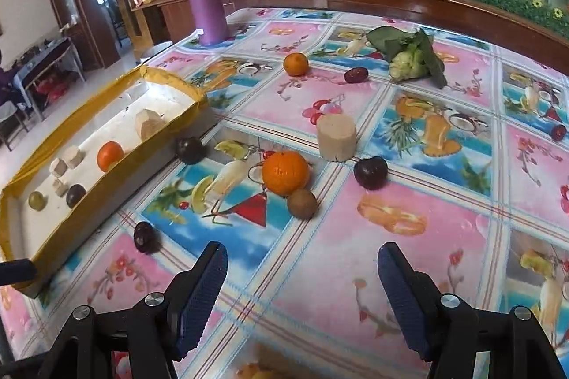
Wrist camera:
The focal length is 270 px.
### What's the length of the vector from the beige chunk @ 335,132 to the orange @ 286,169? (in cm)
5.2 cm

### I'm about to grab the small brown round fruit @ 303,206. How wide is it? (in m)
0.022 m

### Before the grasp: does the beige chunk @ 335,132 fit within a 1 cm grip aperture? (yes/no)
no

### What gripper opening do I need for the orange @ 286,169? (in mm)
34 mm

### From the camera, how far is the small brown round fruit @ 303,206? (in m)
0.185 m

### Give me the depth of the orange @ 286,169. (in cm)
19.2 cm

